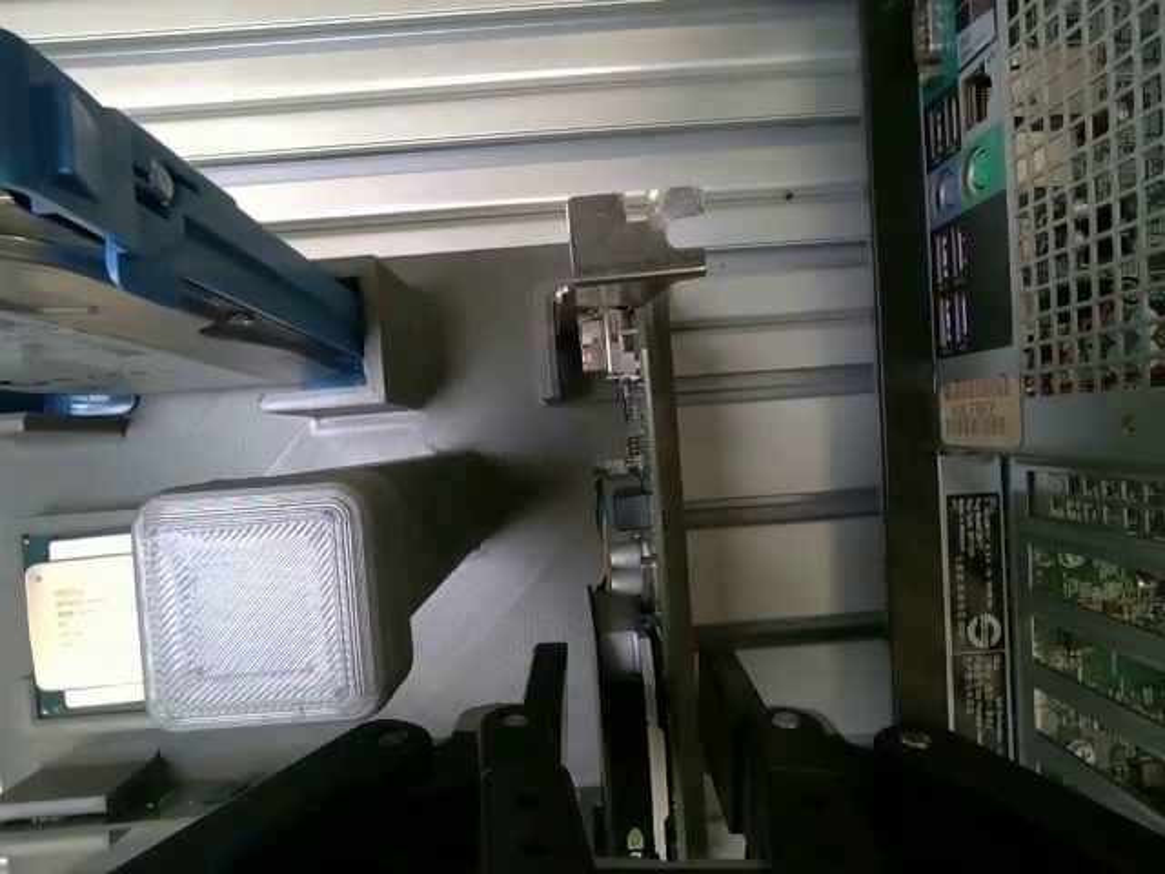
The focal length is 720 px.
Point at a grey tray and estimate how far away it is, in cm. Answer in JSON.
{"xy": [492, 548], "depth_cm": 22.0}
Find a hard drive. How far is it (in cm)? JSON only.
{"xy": [110, 310], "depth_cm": 11.2}
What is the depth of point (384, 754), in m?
0.096
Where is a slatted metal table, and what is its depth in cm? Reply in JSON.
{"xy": [455, 146], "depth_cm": 22.7}
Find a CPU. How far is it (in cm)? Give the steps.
Location: (84, 619)
Endpoints: (76, 538), (90, 711)
Apparent span = √((90 - 76)² + (711 - 538)²) = 174 px
Actual span ≈ 5.0 cm
Depth = focal length × actual span / apparent span = 720 × 5.0 / 174 = 20.7 cm
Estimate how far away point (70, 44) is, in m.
0.227
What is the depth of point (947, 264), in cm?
19.7
